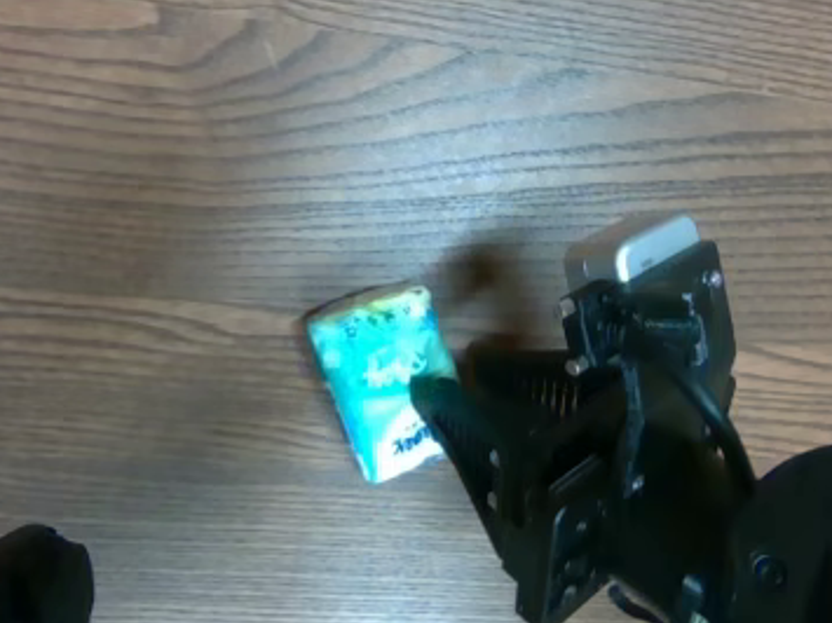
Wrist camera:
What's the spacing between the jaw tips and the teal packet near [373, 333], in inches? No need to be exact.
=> 9 inches
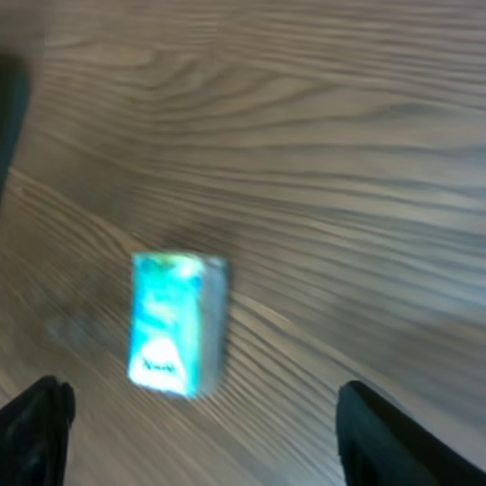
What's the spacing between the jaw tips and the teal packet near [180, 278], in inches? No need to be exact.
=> 5 inches
